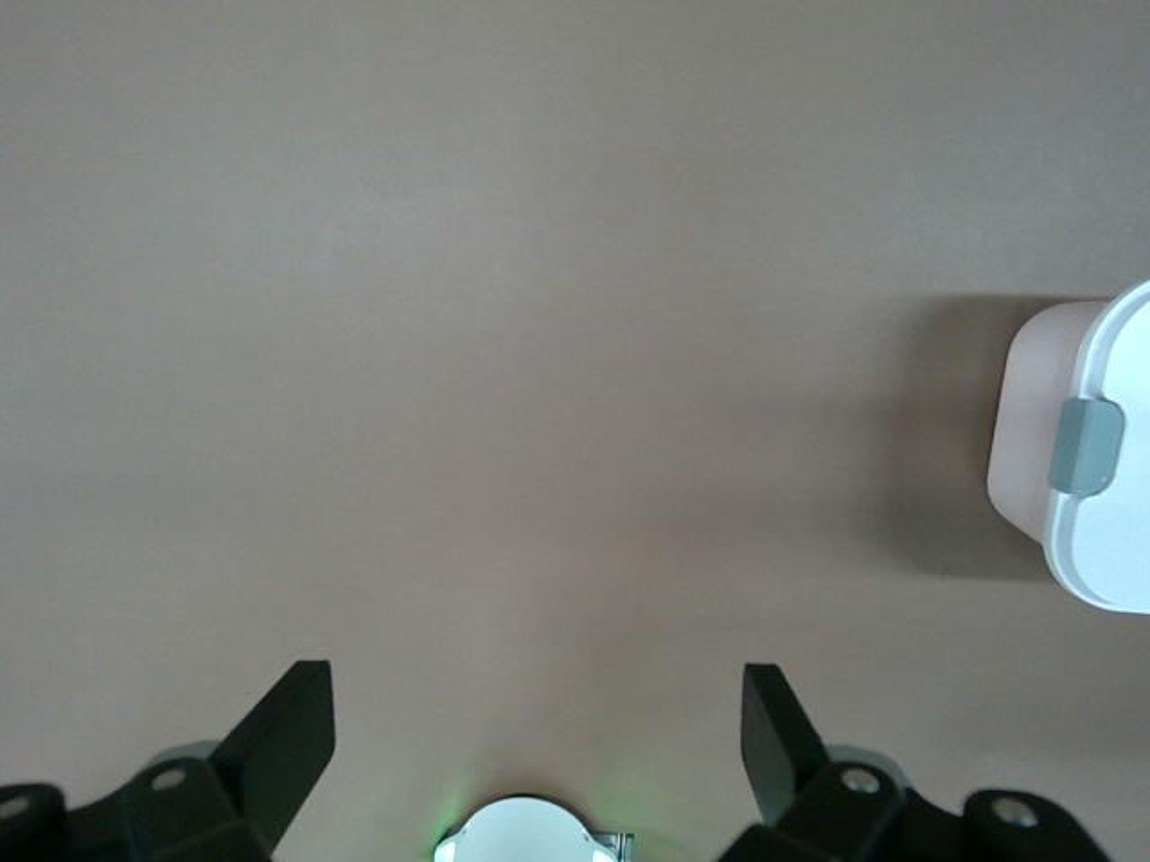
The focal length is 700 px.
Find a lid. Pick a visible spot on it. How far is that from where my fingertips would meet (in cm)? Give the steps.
Where the fingertips would meet: at (537, 701), depth ≈ 16.4 cm
Lid: at (1100, 462), depth ≈ 46.3 cm
Forward = object depth - fingertip depth = 46.3 - 16.4 = 29.9 cm
Right of the fingertips ≈ 35.9 cm
Down from the fingertips ≈ -4.6 cm
Total distance = √(forward² + right² + down²) = √(29.9² + 35.9² + (-4.6)²) = 46.9 cm
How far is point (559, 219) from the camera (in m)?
0.595
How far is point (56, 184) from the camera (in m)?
0.601
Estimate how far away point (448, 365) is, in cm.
62.3
